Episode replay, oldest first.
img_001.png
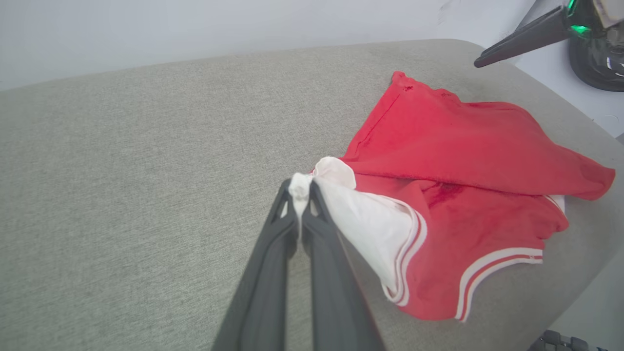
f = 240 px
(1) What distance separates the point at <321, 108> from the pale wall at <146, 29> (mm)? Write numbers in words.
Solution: Four hundred seventeen millimetres
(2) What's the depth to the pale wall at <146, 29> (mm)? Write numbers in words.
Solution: Four hundred sixty-one millimetres
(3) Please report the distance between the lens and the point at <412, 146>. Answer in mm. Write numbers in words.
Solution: Two hundred seventy-two millimetres
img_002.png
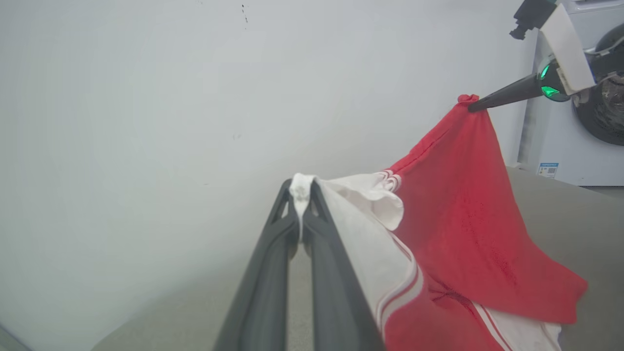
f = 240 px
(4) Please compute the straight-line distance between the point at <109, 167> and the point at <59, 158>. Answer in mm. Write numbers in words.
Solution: Ninety millimetres
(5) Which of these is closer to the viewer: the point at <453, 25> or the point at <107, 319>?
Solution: The point at <107, 319>
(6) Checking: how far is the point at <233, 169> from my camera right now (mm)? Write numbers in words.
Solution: Six hundred two millimetres
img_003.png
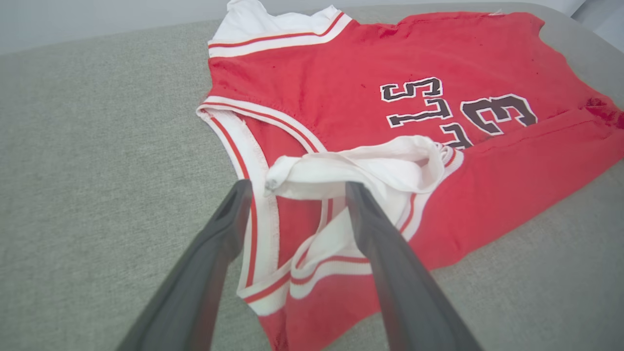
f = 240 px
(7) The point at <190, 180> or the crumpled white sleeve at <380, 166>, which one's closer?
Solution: The crumpled white sleeve at <380, 166>
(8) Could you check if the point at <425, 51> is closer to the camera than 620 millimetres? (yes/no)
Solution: Yes
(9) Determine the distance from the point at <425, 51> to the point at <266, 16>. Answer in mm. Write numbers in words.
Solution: One hundred eighty-nine millimetres
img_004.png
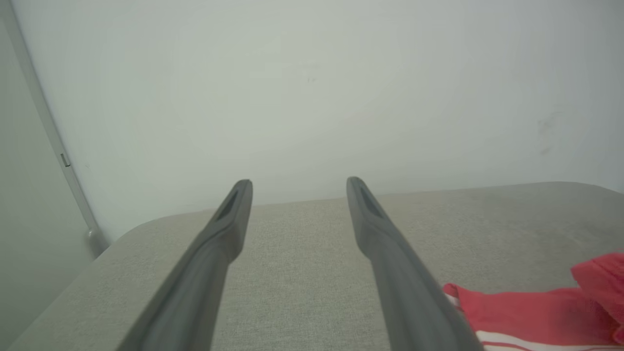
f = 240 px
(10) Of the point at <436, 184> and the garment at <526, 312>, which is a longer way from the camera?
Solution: The point at <436, 184>
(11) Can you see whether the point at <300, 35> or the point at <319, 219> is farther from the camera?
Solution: The point at <300, 35>
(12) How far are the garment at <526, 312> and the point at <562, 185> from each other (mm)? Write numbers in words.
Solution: Four hundred ninety-four millimetres
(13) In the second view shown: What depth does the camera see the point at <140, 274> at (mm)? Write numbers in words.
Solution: Six hundred one millimetres
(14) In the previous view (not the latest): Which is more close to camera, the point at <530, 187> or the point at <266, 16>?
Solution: The point at <530, 187>
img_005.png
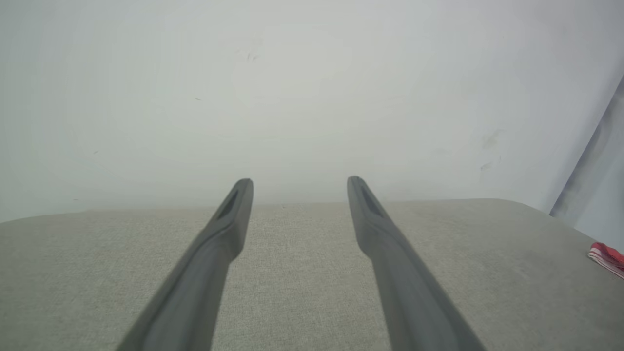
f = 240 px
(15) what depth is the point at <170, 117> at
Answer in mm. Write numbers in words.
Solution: Four hundred eighty-eight millimetres
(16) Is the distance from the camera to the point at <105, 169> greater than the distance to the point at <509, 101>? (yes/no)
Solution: No
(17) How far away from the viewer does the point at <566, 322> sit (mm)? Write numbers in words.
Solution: Two hundred fifty-one millimetres
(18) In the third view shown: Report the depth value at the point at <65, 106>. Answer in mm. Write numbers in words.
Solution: One hundred ninety-nine millimetres
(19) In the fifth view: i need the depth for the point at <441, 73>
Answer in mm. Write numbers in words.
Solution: Six hundred nine millimetres
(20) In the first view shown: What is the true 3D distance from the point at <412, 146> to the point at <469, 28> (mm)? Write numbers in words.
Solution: Eight hundred seventy millimetres
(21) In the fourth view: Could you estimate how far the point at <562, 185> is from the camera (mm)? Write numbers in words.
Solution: Five hundred forty-one millimetres
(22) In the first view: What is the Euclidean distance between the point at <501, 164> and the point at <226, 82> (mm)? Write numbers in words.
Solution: Three hundred sixty-one millimetres
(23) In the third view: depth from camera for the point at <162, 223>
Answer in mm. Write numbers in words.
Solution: One hundred fifty-three millimetres
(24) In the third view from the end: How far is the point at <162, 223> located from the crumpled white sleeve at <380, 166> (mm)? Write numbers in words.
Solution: One hundred forty-one millimetres
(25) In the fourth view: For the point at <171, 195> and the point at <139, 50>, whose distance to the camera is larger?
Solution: The point at <171, 195>
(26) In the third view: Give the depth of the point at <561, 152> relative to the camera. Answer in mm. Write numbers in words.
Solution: Two hundred sixteen millimetres
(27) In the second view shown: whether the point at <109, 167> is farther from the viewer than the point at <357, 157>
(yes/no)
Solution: No
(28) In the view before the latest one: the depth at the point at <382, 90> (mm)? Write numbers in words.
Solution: Six hundred twenty-eight millimetres
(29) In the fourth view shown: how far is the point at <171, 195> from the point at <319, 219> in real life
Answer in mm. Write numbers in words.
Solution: Four hundred seventy-six millimetres
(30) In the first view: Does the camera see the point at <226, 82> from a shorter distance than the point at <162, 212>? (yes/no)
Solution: No
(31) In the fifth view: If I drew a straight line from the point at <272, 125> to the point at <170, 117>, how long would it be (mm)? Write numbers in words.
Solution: Two hundred eight millimetres
